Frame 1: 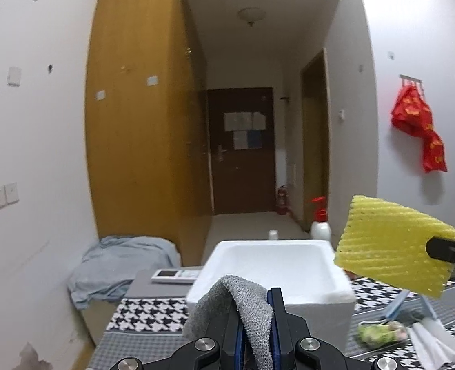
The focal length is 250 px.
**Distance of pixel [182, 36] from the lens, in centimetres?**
about 177.1 centimeters

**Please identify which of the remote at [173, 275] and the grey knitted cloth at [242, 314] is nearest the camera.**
the grey knitted cloth

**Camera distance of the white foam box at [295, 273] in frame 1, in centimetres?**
about 36.4 centimeters

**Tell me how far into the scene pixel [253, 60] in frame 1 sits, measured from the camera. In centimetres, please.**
about 380.6 centimeters

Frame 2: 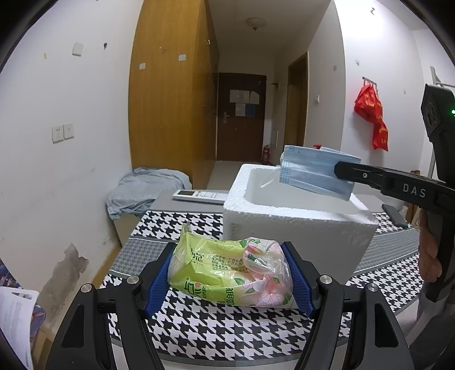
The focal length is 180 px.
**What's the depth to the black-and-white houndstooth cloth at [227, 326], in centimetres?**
about 19.3 centimeters

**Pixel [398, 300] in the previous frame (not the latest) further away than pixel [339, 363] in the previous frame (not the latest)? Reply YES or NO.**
YES

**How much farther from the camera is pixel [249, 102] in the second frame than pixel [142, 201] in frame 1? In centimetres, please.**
187.4 centimeters

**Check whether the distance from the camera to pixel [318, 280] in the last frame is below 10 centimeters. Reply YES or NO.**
YES

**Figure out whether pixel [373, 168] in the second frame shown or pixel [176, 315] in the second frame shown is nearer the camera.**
pixel [373, 168] in the second frame shown

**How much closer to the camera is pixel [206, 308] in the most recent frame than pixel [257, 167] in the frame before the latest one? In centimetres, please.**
382.9 centimeters

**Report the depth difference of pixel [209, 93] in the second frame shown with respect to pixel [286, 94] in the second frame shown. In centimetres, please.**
about -32.2 centimeters

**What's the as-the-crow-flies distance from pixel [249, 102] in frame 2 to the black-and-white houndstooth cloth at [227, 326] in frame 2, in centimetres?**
about 396.5 centimeters

